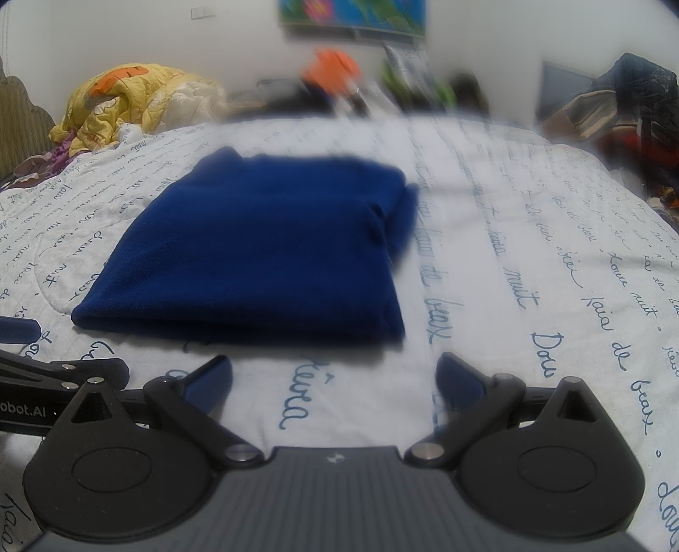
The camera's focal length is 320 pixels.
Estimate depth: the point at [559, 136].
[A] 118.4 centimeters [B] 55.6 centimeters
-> [A]
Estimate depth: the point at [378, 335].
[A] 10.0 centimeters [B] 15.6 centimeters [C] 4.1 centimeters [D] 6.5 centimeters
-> [B]
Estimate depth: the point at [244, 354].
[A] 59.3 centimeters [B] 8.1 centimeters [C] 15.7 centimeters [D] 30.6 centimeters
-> [C]
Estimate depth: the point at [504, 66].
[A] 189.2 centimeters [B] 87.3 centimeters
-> [A]
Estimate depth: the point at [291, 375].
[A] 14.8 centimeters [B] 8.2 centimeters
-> [A]
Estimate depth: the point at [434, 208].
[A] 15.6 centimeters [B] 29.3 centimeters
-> [B]
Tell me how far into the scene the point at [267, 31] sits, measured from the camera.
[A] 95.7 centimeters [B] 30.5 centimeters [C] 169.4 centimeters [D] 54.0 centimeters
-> [C]
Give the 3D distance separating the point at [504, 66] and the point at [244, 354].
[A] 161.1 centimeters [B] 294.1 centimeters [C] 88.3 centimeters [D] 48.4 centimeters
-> [B]
